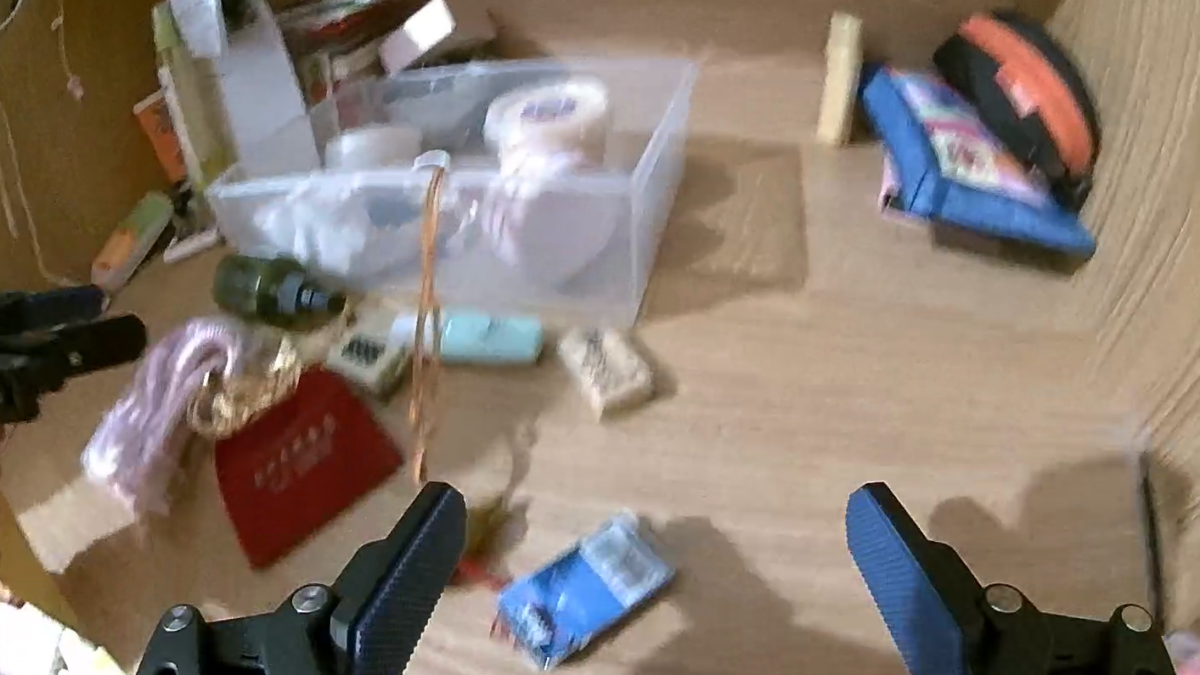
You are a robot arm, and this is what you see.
### Sharing only one half of the picture, right or left, which half would mostly leave out the gold trinket?
right

### Compared with the red pouch, which side edge of the frame is the light blue tube located at column 483, row 334 farther from, right or left?
left

### To drag the cream tube located at column 839, row 80 toward the middle of the image, which side of it do you hold, left or right?
left

### In the image, which direction should the cream tube located at column 839, row 80 be nudged to increase its distance from the red pouch, left or right?
right

### If the light blue tube located at column 483, row 334 is towed to the right on screen, is it being pulled toward the gold trinket?
no

